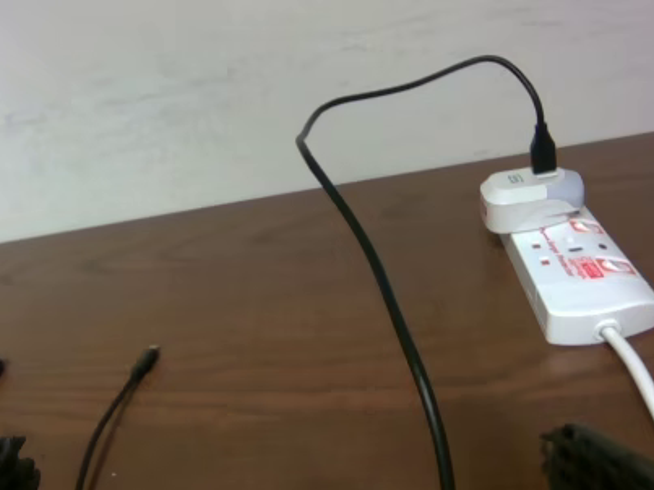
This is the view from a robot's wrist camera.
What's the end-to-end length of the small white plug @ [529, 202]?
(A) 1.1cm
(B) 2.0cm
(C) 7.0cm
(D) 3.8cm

(C) 7.0cm

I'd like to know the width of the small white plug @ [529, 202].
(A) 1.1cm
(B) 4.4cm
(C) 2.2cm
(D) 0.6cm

(B) 4.4cm

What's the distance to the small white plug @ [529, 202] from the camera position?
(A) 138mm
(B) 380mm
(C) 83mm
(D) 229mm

(B) 380mm

